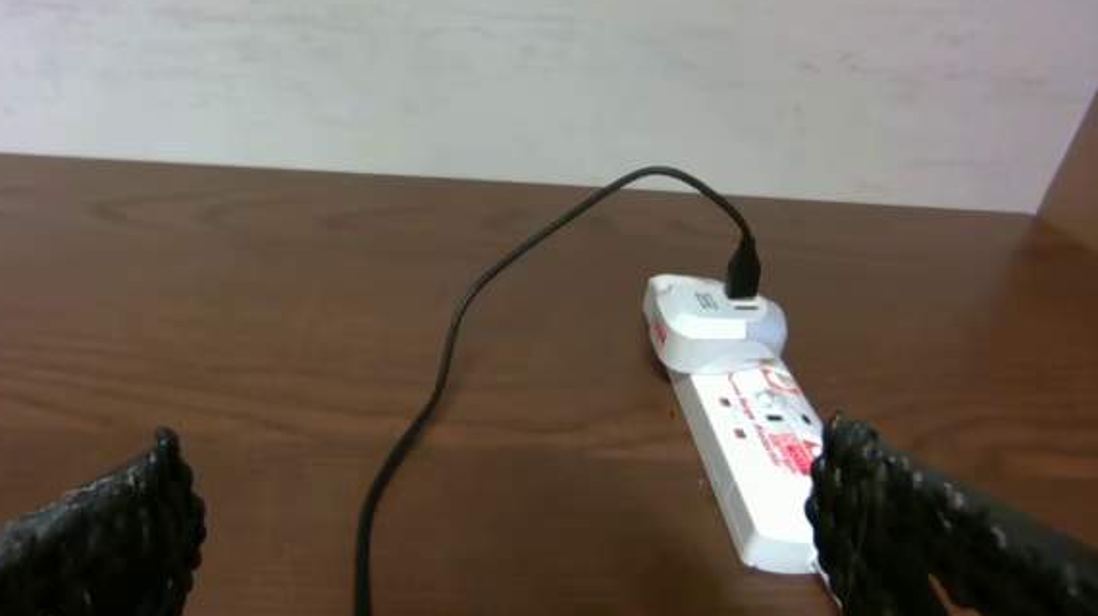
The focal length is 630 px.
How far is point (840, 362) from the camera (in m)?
0.396
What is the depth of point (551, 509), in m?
0.288
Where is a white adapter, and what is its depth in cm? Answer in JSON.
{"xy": [717, 333], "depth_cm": 33.0}
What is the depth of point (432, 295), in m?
0.435
